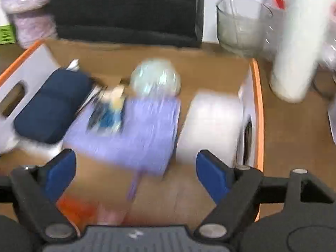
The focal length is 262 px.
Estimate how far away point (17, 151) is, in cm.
30.2
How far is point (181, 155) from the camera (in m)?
0.272
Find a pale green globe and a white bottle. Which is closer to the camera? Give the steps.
Pale green globe: pixel (155, 77), depth: about 31.5 cm
White bottle: pixel (302, 28), depth: about 27.1 cm
Comparison: 27.1 < 31.5
Closer: white bottle
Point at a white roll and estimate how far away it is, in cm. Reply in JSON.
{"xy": [210, 126], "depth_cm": 27.3}
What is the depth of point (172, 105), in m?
0.294
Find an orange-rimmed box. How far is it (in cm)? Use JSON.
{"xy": [257, 98], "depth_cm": 25.4}
